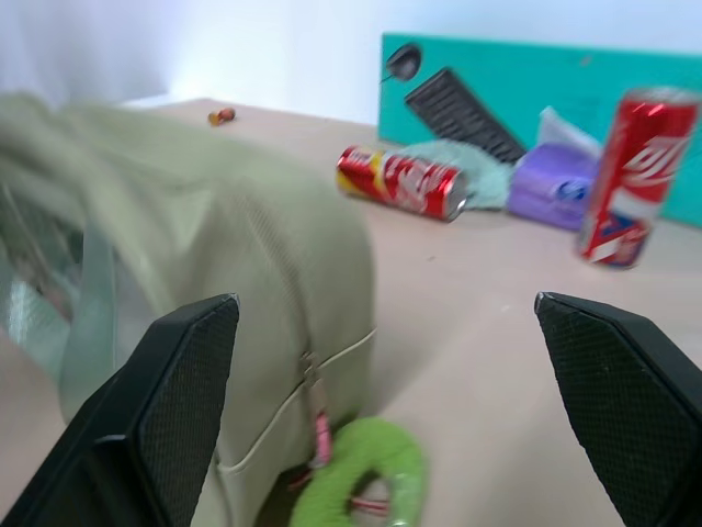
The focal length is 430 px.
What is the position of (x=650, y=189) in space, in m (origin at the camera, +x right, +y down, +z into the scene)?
(0.242, -0.058, 0.336)

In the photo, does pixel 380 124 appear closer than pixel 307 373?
No

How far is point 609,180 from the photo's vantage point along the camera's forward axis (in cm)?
35.4

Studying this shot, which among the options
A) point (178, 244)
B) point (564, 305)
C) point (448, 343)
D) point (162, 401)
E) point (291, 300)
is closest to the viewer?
point (162, 401)

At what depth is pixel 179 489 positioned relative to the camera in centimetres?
6.7

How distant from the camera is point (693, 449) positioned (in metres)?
0.06

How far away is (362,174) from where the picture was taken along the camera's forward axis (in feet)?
1.58

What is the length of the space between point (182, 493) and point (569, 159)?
46.2 cm

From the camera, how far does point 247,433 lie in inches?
5.41

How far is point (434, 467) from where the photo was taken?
8.59 inches

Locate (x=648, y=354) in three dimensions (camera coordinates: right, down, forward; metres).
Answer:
(0.048, 0.014, 0.067)

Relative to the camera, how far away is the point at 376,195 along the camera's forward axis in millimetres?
482

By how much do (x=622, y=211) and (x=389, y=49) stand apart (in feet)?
1.40

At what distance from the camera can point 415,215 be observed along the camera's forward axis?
0.47 metres

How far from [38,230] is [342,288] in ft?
0.47

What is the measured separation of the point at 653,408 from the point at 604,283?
1.124 feet

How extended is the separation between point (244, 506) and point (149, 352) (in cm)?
10.4

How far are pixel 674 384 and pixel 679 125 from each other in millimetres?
342

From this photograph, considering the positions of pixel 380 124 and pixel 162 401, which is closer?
pixel 162 401

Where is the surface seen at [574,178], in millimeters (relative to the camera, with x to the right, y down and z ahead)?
(223, -82, 414)

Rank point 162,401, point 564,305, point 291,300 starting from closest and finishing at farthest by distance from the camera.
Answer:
point 162,401, point 564,305, point 291,300

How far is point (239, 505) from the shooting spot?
0.14 metres
